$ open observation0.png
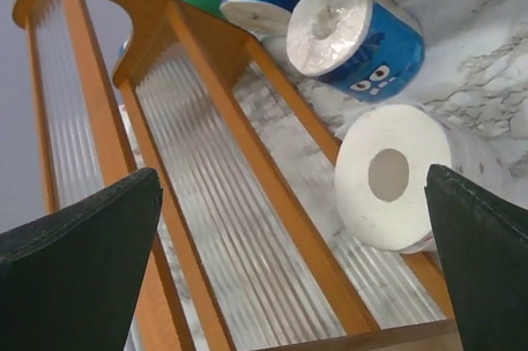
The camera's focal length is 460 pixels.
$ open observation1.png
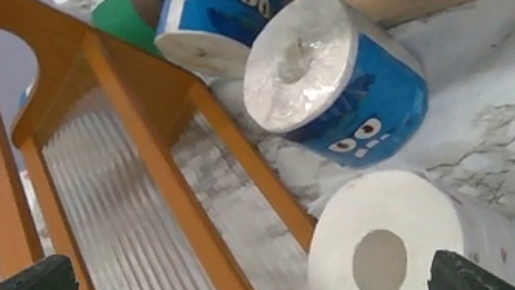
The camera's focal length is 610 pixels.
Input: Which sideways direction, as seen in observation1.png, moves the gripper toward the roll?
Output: Right.
